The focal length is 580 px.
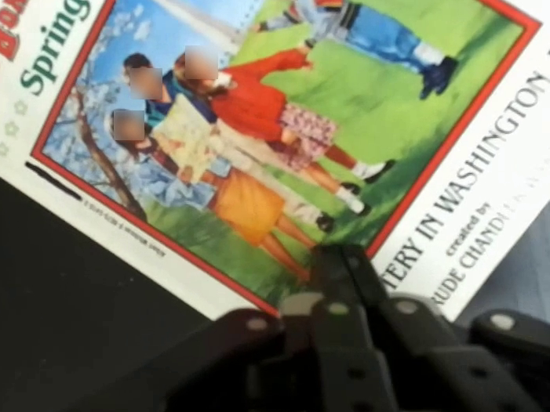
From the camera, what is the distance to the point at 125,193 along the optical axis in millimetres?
188

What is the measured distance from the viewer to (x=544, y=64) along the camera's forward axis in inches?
6.63

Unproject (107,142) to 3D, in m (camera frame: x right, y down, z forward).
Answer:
(-0.055, -0.021, 0.186)

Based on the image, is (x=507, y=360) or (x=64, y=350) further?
(x=64, y=350)

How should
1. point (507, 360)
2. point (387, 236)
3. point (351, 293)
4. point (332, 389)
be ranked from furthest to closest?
point (387, 236), point (351, 293), point (507, 360), point (332, 389)

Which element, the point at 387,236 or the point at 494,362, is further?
the point at 387,236

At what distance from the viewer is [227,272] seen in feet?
0.614

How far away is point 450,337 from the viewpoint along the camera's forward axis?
118 mm

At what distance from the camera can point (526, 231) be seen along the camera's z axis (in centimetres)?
17.5

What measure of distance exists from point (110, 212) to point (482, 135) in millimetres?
118

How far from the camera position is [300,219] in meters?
0.182

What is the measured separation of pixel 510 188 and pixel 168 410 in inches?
4.87

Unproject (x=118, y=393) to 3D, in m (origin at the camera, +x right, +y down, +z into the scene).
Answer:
(-0.027, 0.032, 0.096)

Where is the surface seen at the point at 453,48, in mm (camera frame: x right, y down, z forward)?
(50, -45, 170)

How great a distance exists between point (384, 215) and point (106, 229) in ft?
0.298

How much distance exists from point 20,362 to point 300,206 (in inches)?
4.61

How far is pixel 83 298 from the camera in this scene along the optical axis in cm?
19.5

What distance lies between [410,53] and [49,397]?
0.554ft

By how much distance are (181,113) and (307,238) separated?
56 millimetres

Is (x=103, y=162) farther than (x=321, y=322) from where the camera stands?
Yes

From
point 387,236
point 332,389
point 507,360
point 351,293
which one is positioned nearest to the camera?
point 332,389

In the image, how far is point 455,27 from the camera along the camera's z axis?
0.555 ft

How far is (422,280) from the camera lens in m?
0.180
